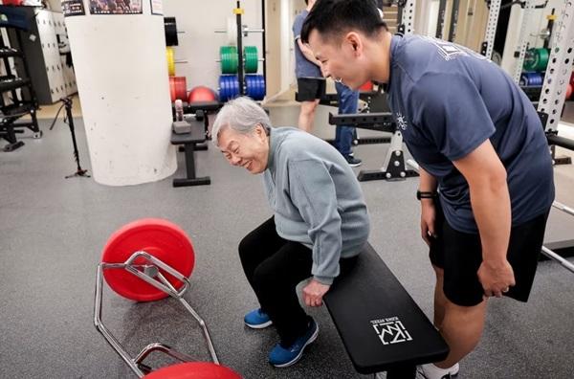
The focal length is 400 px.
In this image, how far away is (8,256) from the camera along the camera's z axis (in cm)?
221

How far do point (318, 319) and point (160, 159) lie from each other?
6.86ft

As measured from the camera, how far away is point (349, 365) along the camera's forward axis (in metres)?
1.47

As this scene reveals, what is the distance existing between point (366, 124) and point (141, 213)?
5.53 feet

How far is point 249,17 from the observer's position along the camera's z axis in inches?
235

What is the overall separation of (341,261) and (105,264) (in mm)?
858

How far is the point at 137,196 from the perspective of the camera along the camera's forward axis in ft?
9.80

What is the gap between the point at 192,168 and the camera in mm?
3232

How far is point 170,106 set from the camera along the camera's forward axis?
325 cm

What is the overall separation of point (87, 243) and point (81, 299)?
1.85 feet

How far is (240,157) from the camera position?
1250 mm

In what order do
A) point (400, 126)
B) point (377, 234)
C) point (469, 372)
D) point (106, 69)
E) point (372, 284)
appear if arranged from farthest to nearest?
point (106, 69) → point (377, 234) → point (469, 372) → point (372, 284) → point (400, 126)

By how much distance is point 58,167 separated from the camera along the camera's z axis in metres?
3.67

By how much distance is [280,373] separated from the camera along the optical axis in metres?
1.44

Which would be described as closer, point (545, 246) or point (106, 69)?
point (545, 246)

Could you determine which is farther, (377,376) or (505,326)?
(505,326)

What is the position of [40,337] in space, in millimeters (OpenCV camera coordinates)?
(-988, 593, 1613)

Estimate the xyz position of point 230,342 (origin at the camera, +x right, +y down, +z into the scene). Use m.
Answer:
(-0.23, 0.60, 1.59)

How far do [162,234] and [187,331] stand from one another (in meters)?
0.41

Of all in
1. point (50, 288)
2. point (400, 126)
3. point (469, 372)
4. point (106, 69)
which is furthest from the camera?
point (106, 69)

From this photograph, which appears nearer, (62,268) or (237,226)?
(62,268)

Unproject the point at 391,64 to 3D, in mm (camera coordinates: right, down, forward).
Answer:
(226, -269, 867)

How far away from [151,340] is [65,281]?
2.19 feet
